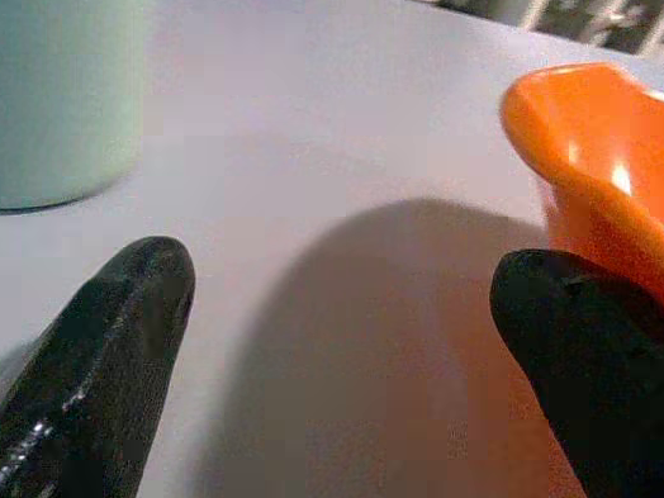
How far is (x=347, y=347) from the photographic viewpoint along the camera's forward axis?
5.02 inches

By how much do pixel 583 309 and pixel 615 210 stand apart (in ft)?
0.057

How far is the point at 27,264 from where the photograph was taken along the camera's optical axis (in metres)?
0.122

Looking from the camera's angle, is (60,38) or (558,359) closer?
(558,359)

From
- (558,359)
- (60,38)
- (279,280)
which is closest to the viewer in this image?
(558,359)

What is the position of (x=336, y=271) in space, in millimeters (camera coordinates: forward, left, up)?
(149, -1, -6)

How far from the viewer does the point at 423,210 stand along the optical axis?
187 mm

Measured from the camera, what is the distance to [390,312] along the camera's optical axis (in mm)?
140

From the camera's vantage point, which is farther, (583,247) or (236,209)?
(236,209)

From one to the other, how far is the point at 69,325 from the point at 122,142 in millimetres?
93

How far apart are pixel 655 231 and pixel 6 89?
130 millimetres

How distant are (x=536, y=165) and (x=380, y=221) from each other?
0.261ft

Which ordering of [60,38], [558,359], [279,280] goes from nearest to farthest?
[558,359] < [60,38] < [279,280]

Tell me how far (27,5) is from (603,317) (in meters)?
0.123

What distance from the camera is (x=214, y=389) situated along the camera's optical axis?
4.29 inches

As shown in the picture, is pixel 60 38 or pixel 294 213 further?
pixel 294 213

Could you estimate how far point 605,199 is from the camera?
8.3cm

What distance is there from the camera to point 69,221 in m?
0.137

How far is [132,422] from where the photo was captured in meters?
0.071

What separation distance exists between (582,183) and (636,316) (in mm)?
27

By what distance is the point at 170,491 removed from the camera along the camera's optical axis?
0.090m

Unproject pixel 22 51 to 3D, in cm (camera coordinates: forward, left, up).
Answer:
(10.8, 6.9, 4.4)

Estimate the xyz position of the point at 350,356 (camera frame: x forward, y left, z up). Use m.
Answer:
(0.126, -0.004, -0.026)
